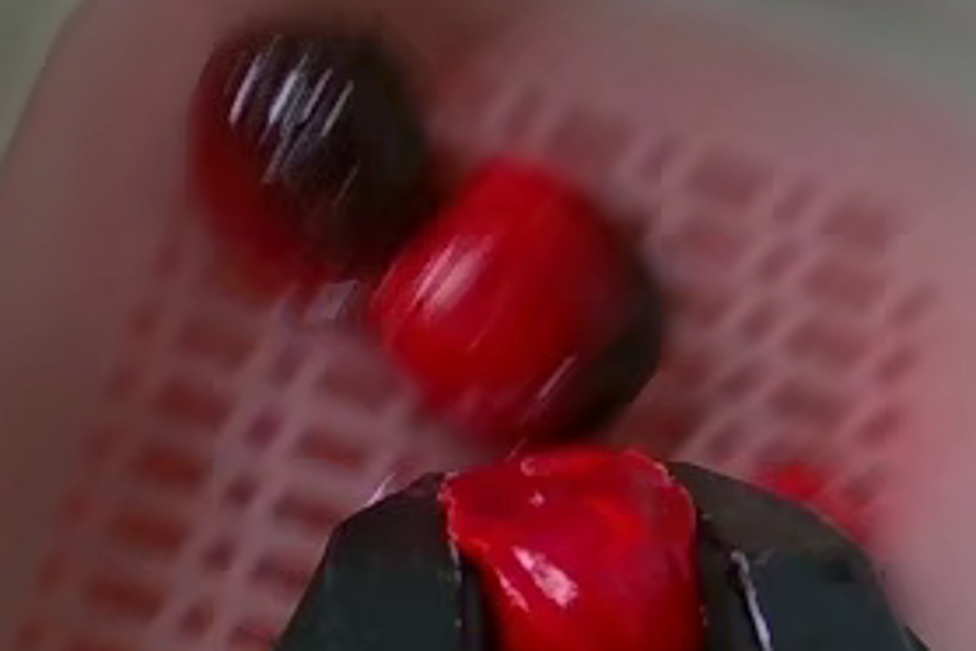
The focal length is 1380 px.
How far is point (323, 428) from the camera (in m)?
0.165
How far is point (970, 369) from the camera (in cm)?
16.6
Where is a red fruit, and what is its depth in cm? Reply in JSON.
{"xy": [519, 306], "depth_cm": 14.8}
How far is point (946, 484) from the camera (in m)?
0.164
